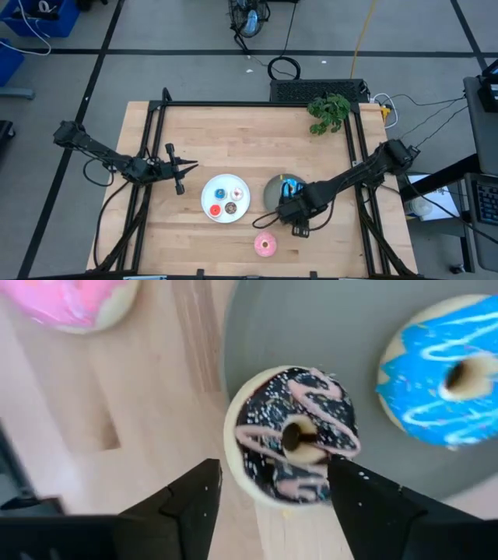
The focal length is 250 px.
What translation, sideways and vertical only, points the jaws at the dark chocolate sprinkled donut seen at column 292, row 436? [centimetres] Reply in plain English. Needs 1.2 centimetres right and 0.1 centimetres up to point at the dark chocolate sprinkled donut seen at column 292, row 436.
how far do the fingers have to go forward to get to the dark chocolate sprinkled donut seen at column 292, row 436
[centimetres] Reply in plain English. 2.6 centimetres in the pointing direction.
